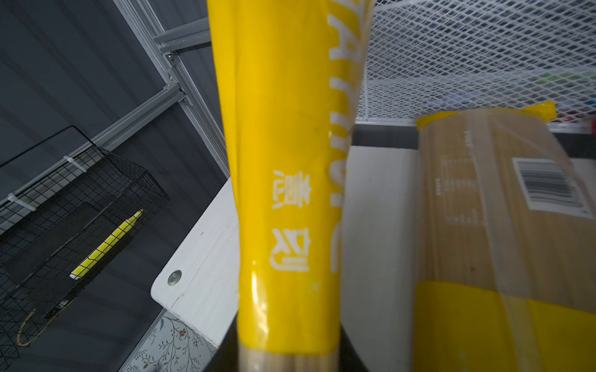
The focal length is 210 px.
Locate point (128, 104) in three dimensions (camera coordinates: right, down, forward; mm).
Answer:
(-352, -160, 463)

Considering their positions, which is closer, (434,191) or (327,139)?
(327,139)

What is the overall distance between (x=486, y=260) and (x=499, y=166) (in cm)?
6.3

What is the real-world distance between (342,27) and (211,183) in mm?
684

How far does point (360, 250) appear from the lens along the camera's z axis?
151 mm

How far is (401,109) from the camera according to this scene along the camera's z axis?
214 mm

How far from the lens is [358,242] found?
0.15 meters

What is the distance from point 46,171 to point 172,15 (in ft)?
1.19

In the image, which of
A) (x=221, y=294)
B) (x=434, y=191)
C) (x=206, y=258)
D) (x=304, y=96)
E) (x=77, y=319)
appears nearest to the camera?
(x=304, y=96)

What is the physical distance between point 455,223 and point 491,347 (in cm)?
5.6

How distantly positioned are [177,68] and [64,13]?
191mm

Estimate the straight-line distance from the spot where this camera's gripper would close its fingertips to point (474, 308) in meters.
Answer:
0.09

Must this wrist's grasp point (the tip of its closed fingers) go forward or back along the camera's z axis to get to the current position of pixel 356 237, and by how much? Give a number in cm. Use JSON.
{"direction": "forward", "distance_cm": 6.3}

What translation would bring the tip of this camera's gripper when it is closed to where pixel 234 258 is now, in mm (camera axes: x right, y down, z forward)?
(-44, 11, 86)

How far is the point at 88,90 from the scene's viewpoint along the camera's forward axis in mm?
407

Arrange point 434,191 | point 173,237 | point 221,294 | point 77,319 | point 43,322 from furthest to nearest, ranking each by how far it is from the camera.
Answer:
1. point 173,237
2. point 77,319
3. point 43,322
4. point 221,294
5. point 434,191

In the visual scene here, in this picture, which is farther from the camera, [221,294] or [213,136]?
[213,136]

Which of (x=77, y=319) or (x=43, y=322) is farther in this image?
(x=77, y=319)

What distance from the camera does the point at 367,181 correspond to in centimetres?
18.8

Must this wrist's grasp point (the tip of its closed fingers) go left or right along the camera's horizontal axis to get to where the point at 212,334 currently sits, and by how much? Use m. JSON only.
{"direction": "left", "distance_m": 0.023}

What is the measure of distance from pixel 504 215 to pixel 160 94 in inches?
23.93

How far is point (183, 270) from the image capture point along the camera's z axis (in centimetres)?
18.7

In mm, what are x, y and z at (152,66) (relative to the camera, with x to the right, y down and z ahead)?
(-317, -253, 492)

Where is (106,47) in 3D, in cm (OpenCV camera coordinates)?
(-36.3, -25.2, 41.9)

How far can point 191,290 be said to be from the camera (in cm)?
17.2

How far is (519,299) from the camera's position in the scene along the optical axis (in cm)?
9.2

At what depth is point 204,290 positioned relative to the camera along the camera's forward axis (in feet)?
0.55
